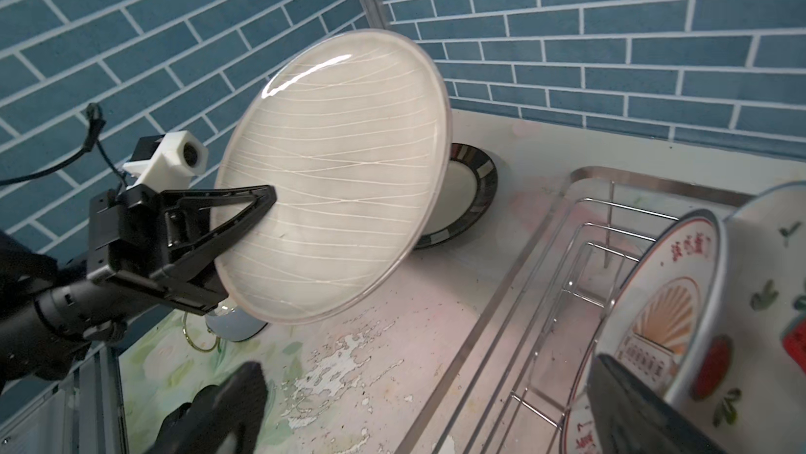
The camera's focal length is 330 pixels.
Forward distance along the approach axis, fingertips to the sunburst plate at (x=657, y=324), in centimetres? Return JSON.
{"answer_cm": 9.8}
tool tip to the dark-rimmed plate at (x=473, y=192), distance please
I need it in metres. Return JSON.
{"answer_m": 0.416}
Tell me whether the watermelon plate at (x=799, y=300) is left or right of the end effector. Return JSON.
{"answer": "right"}
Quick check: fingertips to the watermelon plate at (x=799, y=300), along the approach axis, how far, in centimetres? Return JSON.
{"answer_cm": 5.2}
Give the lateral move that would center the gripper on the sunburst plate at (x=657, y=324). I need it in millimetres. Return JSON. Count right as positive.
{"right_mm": 162}
